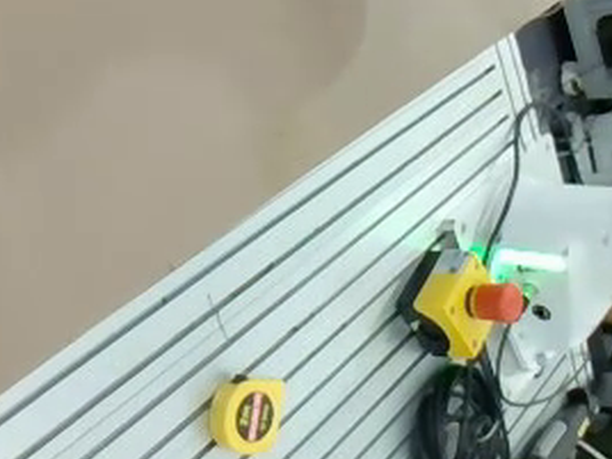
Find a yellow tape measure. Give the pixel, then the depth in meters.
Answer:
(252, 414), 0.628 meters

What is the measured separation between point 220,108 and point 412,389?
1.484 ft

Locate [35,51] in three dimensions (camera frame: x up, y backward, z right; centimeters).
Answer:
(8.3, -36.3, -12.3)

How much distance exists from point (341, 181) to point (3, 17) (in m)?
0.417

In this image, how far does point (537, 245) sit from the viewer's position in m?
0.850

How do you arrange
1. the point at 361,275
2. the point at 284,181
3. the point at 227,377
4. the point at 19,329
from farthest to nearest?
the point at 361,275 → the point at 227,377 → the point at 284,181 → the point at 19,329

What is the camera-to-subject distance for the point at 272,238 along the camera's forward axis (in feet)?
2.192

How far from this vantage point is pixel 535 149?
96.3 centimetres

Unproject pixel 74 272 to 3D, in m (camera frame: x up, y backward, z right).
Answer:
(-0.020, -0.381, -0.109)

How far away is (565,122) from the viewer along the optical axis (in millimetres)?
2749

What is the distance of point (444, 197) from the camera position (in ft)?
2.767

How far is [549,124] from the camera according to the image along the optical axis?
267.0 cm

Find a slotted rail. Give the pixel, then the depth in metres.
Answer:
[282, 316], 0.678 metres

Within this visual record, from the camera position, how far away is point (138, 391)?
0.575 meters

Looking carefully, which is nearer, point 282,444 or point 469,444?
point 282,444

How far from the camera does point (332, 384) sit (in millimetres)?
724

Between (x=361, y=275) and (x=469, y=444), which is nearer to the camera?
(x=361, y=275)

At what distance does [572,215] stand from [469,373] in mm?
197

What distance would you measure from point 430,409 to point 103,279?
48.8 centimetres
